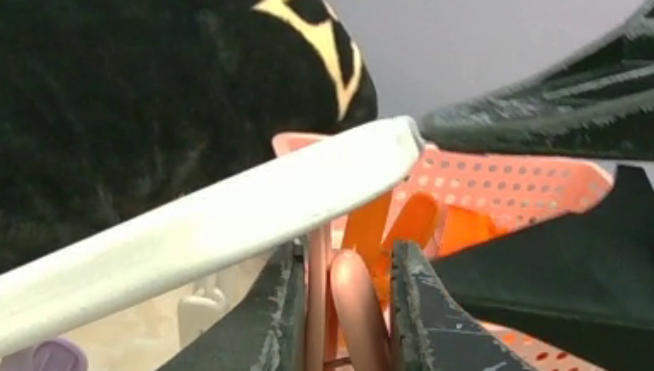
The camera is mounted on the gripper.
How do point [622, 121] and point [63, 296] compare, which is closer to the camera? point [63, 296]
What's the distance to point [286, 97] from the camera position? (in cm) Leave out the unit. 52.3
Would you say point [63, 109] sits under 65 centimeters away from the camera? yes
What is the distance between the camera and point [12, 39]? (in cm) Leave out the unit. 37.5
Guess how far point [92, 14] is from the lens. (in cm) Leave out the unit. 41.5
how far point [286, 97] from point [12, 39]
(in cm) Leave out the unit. 19.8
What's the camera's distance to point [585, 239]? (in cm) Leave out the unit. 21.4
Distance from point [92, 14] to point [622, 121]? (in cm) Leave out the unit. 33.3
